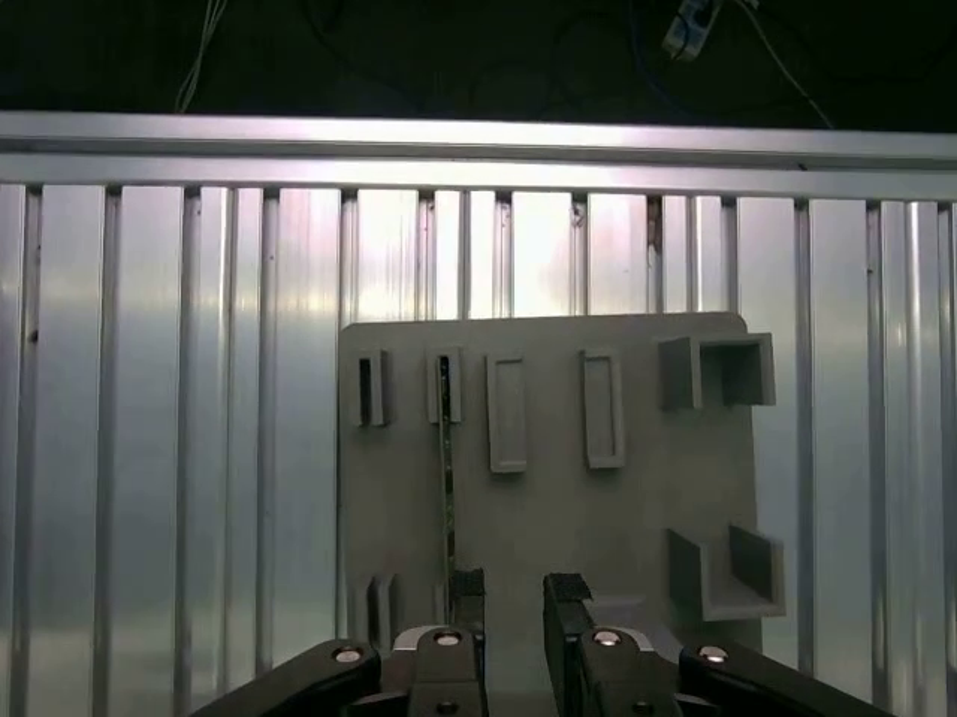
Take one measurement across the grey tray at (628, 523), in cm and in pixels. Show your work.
Physical size ≈ 20.8 cm
Opposite edges: (340, 522), (756, 509)
Apparent size = √((756 - 340)² + (522 - 509)²) = 416 px
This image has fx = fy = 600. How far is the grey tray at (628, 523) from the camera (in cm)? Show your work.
Distance = focal length × physical size / apparent size = 600 × 20.8 / 416 = 30.0 cm
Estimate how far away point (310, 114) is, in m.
1.13
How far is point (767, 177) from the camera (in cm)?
31.2
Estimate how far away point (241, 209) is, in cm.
30.1
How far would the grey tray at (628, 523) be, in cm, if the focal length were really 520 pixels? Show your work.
Distance = focal length × physical size / apparent size = 520 × 20.8 / 416 = 26.0 cm
